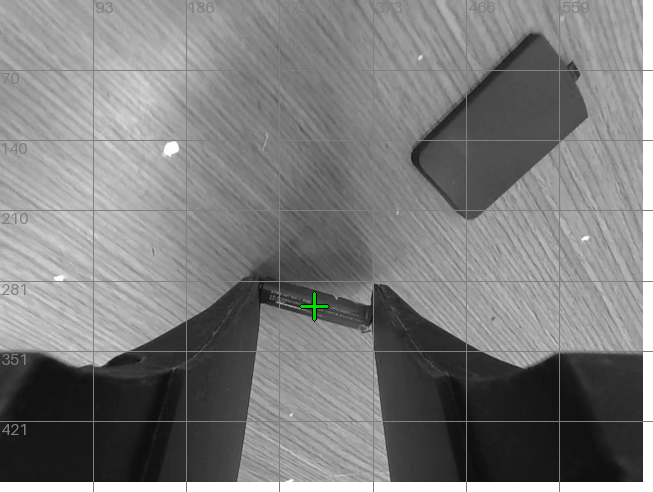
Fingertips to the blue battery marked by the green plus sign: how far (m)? 0.009 metres
